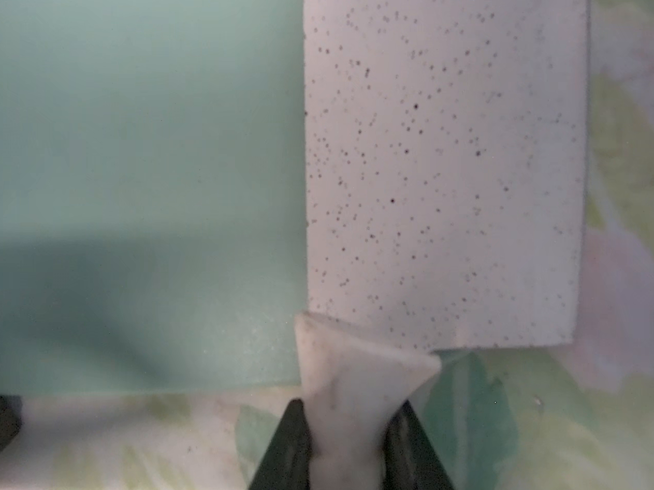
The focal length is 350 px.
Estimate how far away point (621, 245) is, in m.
0.087
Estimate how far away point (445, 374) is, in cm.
9.4
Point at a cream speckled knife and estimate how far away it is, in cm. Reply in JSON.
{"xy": [445, 106], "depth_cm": 8.8}
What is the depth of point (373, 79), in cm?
8.9
